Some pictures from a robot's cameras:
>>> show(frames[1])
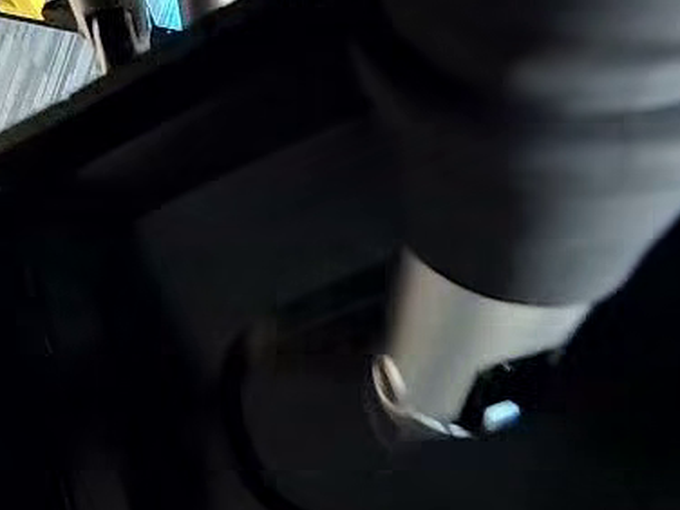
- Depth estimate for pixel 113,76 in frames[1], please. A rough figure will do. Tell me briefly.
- It's about 11 cm away.
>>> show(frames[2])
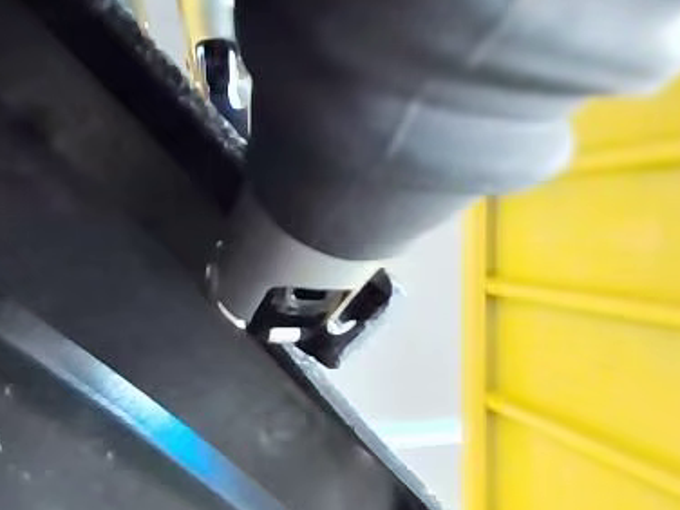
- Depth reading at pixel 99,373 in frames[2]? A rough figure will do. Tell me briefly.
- It's 15 cm away.
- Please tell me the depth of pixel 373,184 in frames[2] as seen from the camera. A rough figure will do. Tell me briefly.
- Looks like 7 cm.
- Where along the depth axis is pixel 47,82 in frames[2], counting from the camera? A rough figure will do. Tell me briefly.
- 11 cm from the camera.
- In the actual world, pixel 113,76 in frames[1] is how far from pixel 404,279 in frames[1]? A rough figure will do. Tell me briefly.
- Close to 8 cm.
